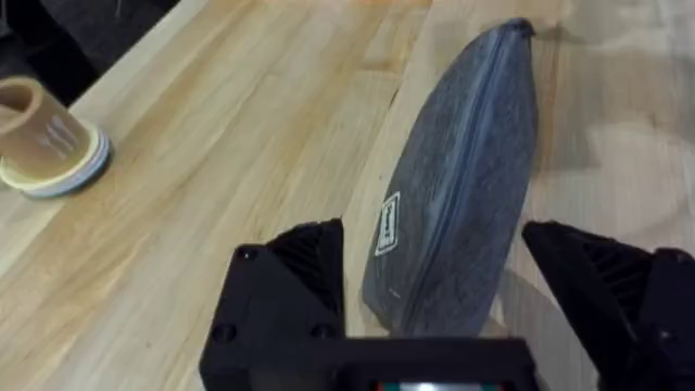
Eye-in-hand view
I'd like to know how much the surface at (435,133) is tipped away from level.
Approx. 57 degrees

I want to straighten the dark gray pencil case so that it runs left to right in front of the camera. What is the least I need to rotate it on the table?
Approx. 65 degrees

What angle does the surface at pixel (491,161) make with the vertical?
Approx. 25 degrees

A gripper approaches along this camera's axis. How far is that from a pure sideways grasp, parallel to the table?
Approx. 54 degrees

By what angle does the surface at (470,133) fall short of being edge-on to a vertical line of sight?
Approx. 71 degrees

